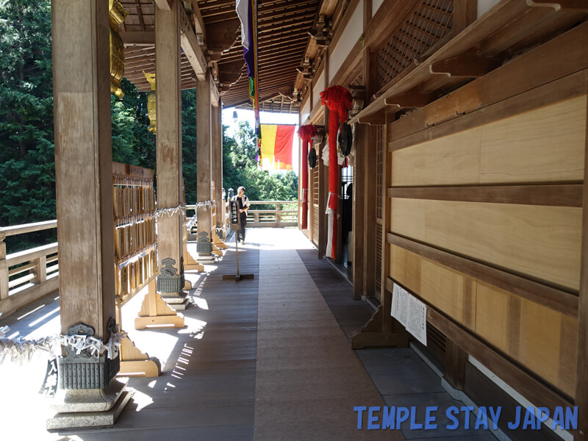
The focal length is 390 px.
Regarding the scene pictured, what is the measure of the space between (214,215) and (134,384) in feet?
21.5

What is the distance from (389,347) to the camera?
3406mm

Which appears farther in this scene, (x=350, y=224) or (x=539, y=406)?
(x=350, y=224)

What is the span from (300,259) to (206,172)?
8.30 ft

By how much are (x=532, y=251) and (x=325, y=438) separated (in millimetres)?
1490

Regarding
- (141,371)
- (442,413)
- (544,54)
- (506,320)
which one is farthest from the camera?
(141,371)

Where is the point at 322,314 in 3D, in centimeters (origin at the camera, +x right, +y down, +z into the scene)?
(32, 105, 433)

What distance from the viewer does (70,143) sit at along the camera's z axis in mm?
2209

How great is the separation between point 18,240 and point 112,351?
14.6 m

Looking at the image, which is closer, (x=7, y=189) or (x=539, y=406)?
(x=539, y=406)

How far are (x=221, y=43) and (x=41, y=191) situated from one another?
36.7 ft

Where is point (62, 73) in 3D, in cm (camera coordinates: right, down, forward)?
(-129, -82, 217)

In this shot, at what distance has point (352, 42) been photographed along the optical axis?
514cm

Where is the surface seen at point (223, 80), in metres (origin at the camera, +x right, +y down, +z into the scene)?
(-1.65, -3.25, 9.03)

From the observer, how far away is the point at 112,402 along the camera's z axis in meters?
2.33

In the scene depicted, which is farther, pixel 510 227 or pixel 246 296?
pixel 246 296

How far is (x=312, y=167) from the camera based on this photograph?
334 inches

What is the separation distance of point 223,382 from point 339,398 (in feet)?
2.77

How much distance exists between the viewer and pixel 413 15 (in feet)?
10.8

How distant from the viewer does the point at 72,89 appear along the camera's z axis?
2.18m

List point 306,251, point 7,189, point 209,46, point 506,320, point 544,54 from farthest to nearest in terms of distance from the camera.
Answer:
point 7,189 → point 306,251 → point 209,46 → point 506,320 → point 544,54

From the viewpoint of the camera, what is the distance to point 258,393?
2.65 metres

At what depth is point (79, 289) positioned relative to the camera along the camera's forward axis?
89.7 inches
